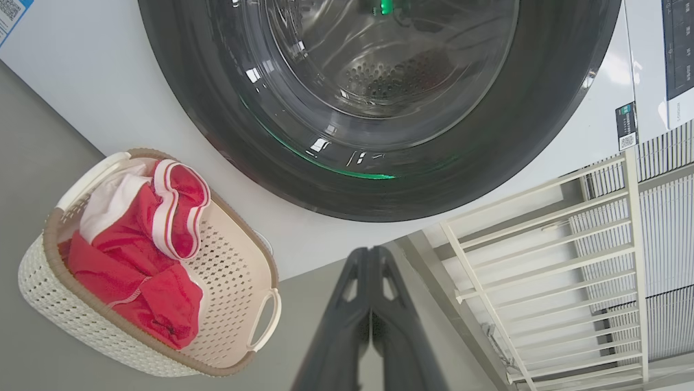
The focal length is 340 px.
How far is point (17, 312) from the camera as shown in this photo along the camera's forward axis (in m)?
0.375

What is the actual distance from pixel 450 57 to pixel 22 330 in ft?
1.914

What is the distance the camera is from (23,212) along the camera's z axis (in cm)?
41.9

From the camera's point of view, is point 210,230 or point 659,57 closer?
point 659,57

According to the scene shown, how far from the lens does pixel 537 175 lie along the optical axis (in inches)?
18.16

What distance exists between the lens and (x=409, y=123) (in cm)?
44.8

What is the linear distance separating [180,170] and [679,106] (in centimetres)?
66.2

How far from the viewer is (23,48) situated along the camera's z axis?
1.435ft

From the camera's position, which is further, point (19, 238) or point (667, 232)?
point (667, 232)

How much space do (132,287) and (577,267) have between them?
1941 mm

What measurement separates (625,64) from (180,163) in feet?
1.876

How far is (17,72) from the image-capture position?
1.511ft

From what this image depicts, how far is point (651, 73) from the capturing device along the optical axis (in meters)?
0.367

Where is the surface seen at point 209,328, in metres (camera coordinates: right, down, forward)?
(-0.214, 0.208, 0.529)

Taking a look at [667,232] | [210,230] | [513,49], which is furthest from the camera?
[667,232]

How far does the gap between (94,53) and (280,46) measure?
23.2cm

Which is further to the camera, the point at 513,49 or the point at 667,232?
the point at 667,232

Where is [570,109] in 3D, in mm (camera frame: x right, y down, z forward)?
(248, -96, 354)

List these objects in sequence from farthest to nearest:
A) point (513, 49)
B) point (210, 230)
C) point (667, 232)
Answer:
point (667, 232), point (210, 230), point (513, 49)

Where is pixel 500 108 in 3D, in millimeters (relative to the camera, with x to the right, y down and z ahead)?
(179, -101, 379)

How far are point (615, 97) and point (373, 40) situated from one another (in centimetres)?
30.9

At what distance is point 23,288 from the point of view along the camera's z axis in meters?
0.364

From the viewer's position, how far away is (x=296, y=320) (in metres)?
0.775
